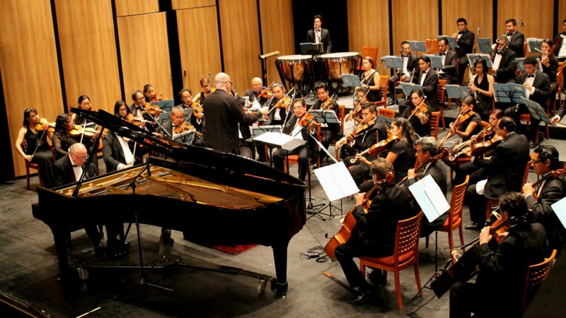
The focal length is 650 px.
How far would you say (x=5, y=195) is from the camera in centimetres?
905

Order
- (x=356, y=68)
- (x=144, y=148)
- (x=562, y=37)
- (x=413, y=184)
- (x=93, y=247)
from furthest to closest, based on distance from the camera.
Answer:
(x=356, y=68) > (x=562, y=37) > (x=144, y=148) > (x=93, y=247) > (x=413, y=184)

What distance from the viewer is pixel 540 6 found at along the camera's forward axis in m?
12.1

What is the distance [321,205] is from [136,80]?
207 inches

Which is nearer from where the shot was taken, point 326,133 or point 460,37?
point 326,133

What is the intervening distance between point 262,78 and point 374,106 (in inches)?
244

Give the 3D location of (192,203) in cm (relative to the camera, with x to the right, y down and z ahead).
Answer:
(-74, 37, 533)

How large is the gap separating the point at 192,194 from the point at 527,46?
8.00 m

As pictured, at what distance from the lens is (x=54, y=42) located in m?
10.1

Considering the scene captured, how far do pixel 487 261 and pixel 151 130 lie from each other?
20.4ft

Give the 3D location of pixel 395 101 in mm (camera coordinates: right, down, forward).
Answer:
(2067, -1063, 12031)

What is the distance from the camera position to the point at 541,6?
477 inches

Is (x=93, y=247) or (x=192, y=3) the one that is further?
(x=192, y=3)

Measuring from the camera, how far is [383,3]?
553 inches

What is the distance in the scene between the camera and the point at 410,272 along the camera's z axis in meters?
5.95

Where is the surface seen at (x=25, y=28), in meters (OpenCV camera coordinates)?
(-3.86, -1.95, 9.77)

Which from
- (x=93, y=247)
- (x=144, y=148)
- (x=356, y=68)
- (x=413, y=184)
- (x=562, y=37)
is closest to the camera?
(x=413, y=184)

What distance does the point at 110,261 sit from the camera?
21.6 ft

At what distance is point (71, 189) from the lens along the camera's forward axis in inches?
244

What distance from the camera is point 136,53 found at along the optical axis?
11.5m

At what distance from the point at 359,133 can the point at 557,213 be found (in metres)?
3.95

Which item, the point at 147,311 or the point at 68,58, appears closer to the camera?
the point at 147,311

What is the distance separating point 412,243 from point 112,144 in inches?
171
